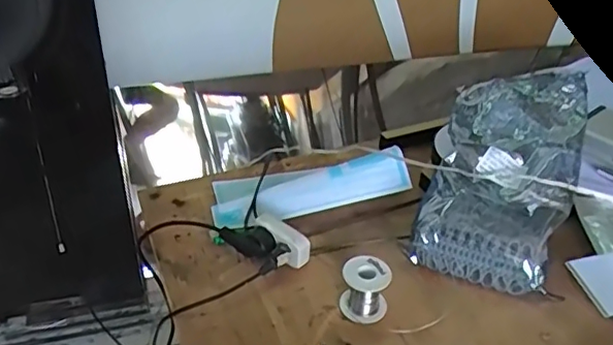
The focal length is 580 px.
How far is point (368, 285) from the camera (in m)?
0.644
